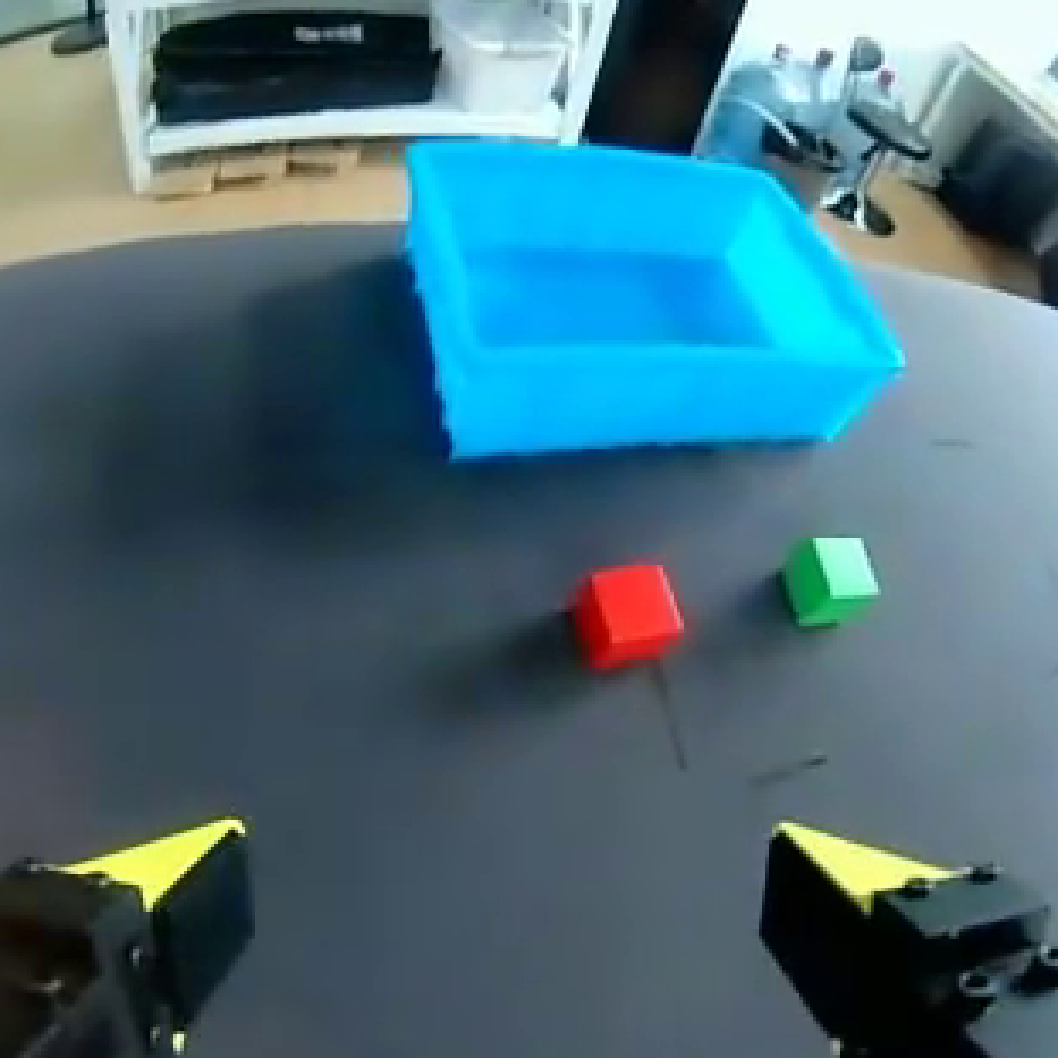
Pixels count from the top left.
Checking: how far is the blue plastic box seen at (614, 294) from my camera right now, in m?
Its depth is about 0.386 m.
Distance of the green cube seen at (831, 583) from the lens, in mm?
I'd estimate 286 mm.
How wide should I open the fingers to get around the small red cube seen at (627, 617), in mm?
That'd be about 36 mm.
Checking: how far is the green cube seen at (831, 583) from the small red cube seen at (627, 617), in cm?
Just about 9.8 cm.
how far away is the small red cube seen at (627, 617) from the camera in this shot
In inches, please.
10.4 in.
